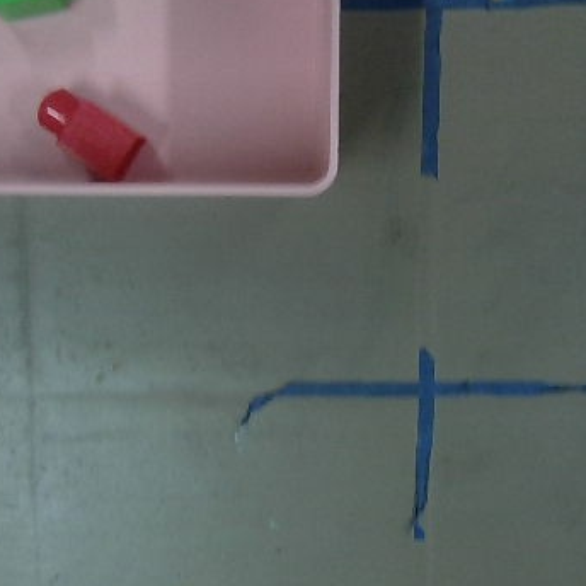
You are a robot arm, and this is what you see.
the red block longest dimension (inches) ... 2
